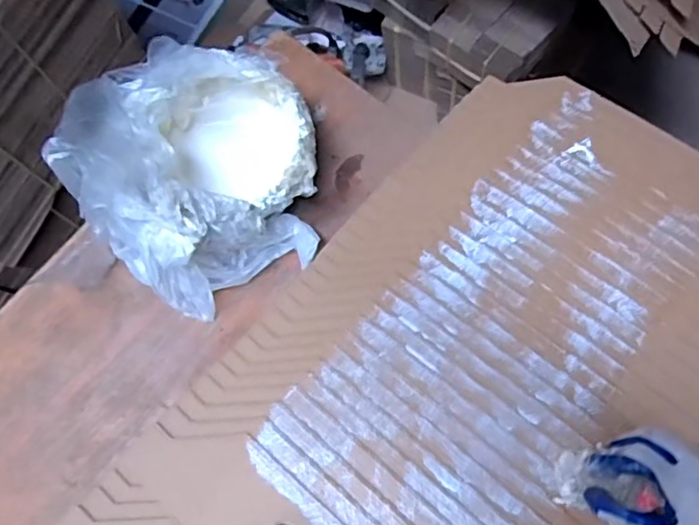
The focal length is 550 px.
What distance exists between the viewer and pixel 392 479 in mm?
476

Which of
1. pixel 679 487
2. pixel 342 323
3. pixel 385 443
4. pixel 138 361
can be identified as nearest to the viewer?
pixel 679 487

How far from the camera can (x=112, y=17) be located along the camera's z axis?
111.9cm

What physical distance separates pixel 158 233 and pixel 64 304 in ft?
0.586

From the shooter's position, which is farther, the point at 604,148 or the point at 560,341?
the point at 604,148

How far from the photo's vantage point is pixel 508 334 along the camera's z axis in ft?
1.743

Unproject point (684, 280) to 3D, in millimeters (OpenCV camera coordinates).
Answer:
(349, 20, 550)

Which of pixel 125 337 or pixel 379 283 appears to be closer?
pixel 379 283

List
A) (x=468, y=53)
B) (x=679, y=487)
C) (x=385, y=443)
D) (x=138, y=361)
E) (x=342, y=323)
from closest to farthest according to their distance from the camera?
(x=679, y=487) < (x=385, y=443) < (x=342, y=323) < (x=138, y=361) < (x=468, y=53)

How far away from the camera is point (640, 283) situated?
0.549 meters

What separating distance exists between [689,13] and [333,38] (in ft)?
2.476

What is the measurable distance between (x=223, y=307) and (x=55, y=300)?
0.627ft

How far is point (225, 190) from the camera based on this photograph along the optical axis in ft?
2.285

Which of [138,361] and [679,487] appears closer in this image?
[679,487]

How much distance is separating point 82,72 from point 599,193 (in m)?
0.927

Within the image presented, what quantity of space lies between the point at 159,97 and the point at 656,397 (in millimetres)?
580

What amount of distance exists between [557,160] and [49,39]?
34.23 inches

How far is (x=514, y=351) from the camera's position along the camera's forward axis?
20.61 inches

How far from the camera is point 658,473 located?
0.335 m

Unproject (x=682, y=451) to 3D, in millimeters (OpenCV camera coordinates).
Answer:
(229, 130, 347)

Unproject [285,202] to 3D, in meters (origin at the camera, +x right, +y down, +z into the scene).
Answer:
(-0.062, -0.057, 0.585)

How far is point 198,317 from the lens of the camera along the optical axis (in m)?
0.612

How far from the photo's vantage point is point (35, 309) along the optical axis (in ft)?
2.107
